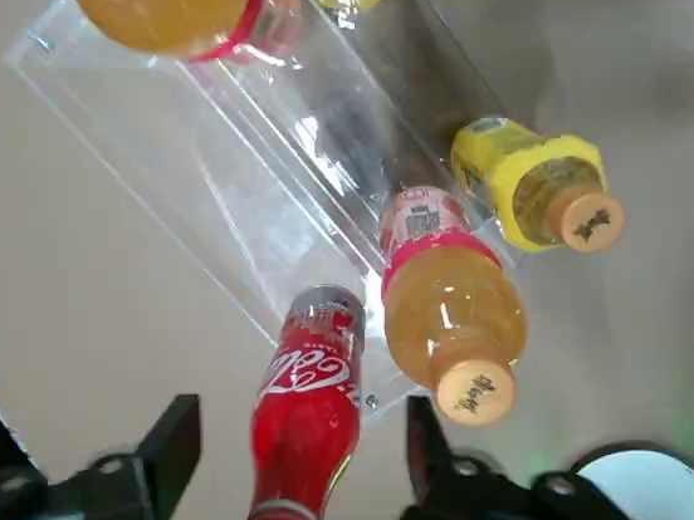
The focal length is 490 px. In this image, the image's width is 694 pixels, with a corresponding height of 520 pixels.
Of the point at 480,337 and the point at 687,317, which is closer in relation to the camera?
the point at 480,337

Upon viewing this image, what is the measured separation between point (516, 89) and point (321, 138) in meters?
0.172

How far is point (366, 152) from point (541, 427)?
0.353 metres

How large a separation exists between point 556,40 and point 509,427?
38.8cm

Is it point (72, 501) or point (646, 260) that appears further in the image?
point (646, 260)

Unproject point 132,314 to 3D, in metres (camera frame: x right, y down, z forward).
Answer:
(-0.231, 0.059, 0.516)

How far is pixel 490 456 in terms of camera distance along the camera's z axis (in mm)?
553

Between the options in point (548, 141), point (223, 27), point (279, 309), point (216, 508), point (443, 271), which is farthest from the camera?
point (216, 508)

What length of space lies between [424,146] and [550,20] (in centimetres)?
13.9

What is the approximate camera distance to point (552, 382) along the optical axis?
0.515 m

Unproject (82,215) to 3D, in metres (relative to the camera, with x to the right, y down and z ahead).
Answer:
(-0.266, -0.045, 0.479)

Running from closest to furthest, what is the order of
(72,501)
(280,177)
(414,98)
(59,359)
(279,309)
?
(72,501), (414,98), (280,177), (279,309), (59,359)

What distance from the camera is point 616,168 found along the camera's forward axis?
434 mm

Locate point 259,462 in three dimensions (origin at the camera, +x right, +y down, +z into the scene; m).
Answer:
(-0.036, 0.084, 0.200)

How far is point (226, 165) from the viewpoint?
452 mm

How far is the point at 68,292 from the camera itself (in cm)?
51.1

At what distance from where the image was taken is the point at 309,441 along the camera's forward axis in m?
0.201

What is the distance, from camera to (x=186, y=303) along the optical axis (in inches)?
19.96

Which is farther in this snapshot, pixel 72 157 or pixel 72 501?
pixel 72 157

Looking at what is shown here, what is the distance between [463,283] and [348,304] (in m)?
0.100

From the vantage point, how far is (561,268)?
470 mm

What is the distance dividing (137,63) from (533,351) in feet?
1.538

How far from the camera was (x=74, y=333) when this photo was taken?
52.9 cm
